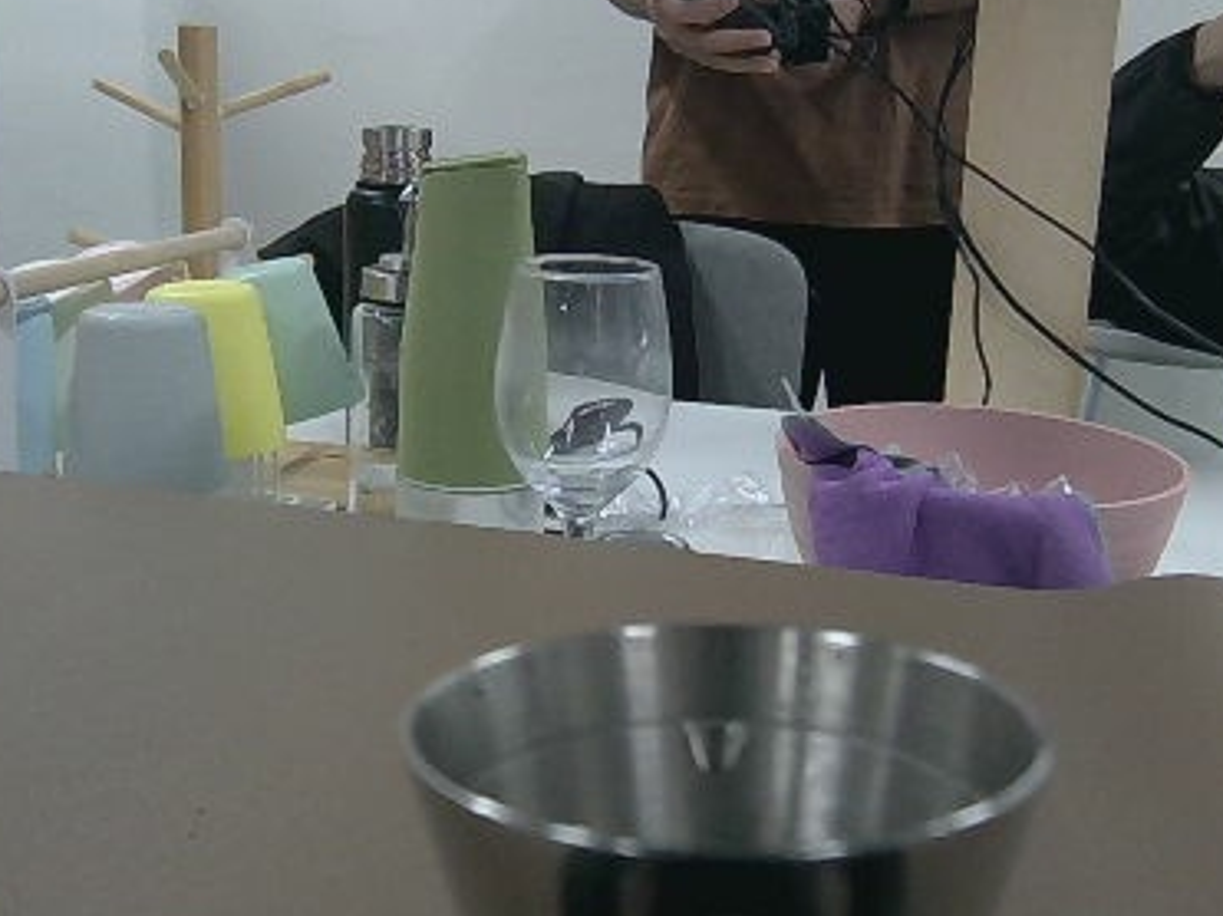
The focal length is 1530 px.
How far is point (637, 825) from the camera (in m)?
0.162
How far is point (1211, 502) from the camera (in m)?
1.029
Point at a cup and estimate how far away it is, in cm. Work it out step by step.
Location: (146, 429)
Edges: (74, 388), (215, 401)
Apparent size = √((215 − 74)² + (401 − 388)²) = 142 px
Physical size ≈ 6.2 cm
Depth = focal length × physical size ÷ apparent size = 1530 × 6.2 ÷ 142 = 66.8 cm
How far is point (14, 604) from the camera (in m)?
0.496
